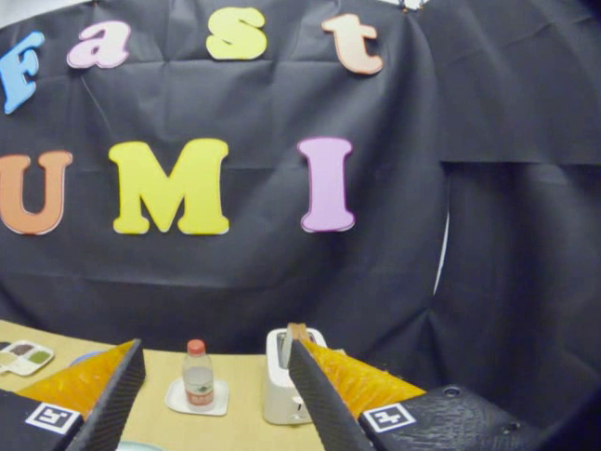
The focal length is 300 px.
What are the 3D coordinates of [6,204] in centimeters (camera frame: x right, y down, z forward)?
(-94.4, -7.5, 62.3)

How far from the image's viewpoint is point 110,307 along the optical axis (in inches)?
29.72

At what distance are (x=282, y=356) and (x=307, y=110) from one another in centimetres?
75.2

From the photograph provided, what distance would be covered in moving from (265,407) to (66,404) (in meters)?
0.56

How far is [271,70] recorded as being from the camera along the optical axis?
0.81 metres

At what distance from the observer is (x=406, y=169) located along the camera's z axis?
2.904 feet

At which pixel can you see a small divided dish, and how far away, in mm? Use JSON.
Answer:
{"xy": [24, 356], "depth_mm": 458}

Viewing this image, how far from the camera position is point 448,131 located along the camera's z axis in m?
0.84

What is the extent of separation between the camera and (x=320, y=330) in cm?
91.0

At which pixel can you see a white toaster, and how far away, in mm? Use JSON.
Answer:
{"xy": [280, 382], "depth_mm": 453}

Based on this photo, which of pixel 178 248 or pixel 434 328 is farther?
pixel 434 328

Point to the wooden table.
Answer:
(226, 442)

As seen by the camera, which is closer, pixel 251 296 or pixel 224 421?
pixel 224 421

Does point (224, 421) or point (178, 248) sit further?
point (178, 248)

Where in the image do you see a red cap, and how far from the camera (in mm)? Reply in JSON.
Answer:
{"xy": [196, 347], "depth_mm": 449}

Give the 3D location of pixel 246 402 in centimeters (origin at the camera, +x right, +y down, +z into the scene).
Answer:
(-8.9, 45.5, 55.3)

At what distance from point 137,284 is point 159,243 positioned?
163mm

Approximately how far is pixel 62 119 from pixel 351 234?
100.0cm

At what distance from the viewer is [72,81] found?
648 mm

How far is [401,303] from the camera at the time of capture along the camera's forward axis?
36.18 inches

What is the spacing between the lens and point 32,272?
26.46 inches
